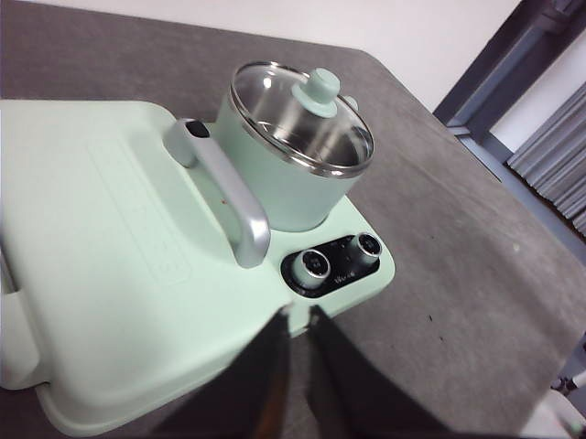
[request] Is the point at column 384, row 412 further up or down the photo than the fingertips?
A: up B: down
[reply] B: down
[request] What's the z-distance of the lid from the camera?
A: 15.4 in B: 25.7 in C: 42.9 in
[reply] A: 15.4 in
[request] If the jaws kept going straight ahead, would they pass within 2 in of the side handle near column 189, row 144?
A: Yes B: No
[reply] B: No
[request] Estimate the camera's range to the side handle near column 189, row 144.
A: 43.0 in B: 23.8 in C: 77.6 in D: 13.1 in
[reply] D: 13.1 in
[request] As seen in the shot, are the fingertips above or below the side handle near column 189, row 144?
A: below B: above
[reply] A: below
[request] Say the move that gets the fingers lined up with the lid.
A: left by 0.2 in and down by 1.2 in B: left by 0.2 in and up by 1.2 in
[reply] B: left by 0.2 in and up by 1.2 in
